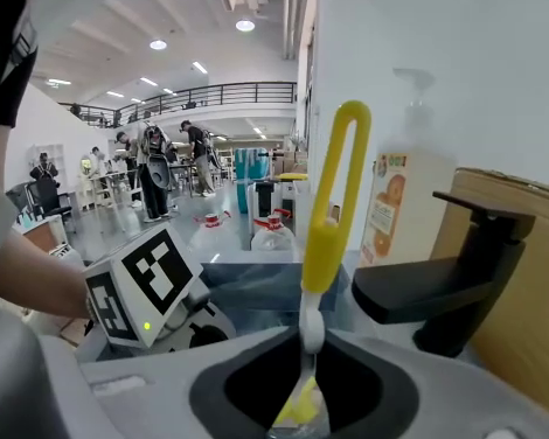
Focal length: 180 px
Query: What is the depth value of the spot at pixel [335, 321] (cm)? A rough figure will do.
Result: 33 cm.
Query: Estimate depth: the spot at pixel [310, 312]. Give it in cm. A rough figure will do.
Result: 9 cm.
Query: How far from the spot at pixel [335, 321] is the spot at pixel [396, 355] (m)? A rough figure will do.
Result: 0.33 m.
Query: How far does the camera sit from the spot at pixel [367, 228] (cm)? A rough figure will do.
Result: 25 cm.
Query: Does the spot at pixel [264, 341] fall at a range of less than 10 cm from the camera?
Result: Yes.
